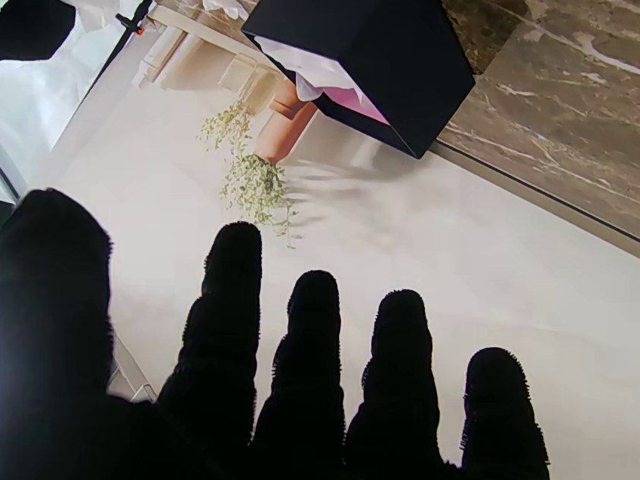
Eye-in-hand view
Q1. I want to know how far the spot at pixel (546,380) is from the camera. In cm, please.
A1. 52.0 cm

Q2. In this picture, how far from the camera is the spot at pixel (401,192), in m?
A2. 0.648 m

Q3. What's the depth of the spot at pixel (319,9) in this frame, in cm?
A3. 27.3 cm

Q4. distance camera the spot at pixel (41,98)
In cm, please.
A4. 187.9 cm

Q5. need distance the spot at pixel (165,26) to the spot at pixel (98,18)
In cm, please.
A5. 83.7 cm

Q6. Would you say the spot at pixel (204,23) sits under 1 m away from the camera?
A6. Yes

